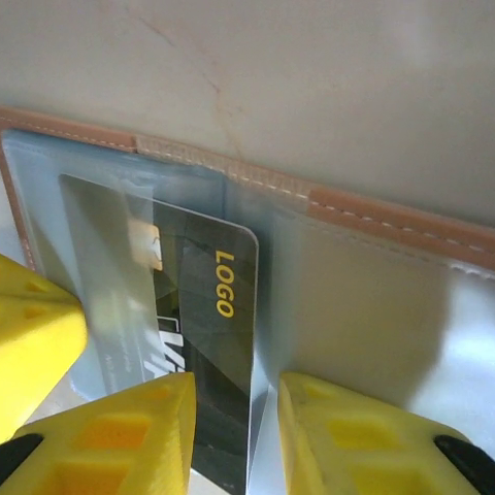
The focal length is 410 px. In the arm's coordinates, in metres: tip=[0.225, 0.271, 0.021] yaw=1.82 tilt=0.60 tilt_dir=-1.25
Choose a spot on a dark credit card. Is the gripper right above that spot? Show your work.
Dark credit card: pixel (212, 330)
Where the gripper would land: (237, 392)
Error right in the image ≈ -0.006 m
Error up in the image ≈ 0.017 m
Image right, in the arm's axes = (cos(yaw), sin(yaw)) = (cos(1.82), sin(1.82)) = (-0.247, 0.969)
Image up, in the arm's axes = (-sin(yaw), cos(yaw)) = (-0.969, -0.247)
Move = error right × image right + error up × image up = -0.006 × (-0.247, 0.969) + 0.017 × (-0.969, -0.247) = (-0.015, -0.010) m
Goal = tip + move = (0.225, 0.271) + (-0.015, -0.010) = (0.210, 0.261) m
Length of the move = √((-0.015)² + (-0.010)²) = 0.018 m
Lined up (within 0.02 m)? 0.018 < 0.02, so yes
